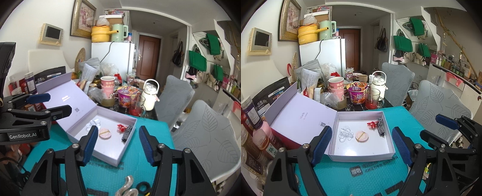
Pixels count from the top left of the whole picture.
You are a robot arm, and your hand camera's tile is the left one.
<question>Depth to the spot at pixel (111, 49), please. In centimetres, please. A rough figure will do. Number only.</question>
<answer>93</answer>
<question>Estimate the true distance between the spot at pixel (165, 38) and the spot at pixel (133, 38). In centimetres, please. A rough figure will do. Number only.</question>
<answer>128</answer>
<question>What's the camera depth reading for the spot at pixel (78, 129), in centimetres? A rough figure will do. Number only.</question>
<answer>38</answer>
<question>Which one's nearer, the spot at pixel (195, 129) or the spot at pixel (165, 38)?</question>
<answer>spot at pixel (195, 129)</answer>
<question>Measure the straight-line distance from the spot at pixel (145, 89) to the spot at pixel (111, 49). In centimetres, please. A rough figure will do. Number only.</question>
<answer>69</answer>
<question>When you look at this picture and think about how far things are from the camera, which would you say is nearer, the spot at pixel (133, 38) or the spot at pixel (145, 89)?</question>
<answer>spot at pixel (145, 89)</answer>
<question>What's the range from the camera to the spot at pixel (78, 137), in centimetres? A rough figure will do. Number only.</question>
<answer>36</answer>
